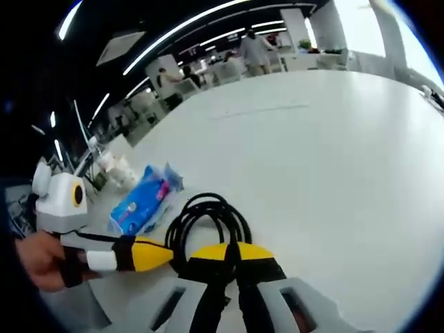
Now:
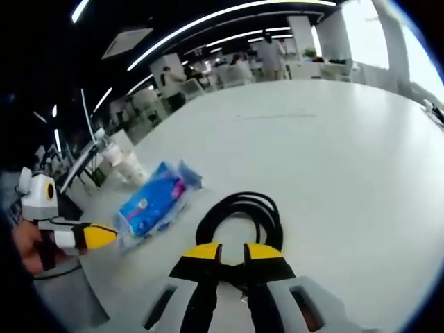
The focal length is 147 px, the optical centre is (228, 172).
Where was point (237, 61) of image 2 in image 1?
[229, 58]
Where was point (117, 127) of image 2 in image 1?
[117, 132]
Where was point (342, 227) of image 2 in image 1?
[331, 229]
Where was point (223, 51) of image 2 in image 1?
[217, 49]
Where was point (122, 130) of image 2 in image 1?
[121, 135]
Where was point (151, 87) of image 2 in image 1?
[148, 89]
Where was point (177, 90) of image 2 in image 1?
[173, 91]
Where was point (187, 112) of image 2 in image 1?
[181, 112]
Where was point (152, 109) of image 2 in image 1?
[150, 111]
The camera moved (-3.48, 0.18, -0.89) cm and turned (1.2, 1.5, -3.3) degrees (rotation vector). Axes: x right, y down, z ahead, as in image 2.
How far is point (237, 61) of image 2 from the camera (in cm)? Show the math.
Match in image 1: (229, 58)
Lens distortion: too large to triangulate
Depth ≈ 215.9 cm
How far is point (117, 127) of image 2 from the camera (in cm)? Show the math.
Match in image 1: (117, 132)
Lens distortion: too large to triangulate
Depth ≈ 327.3 cm
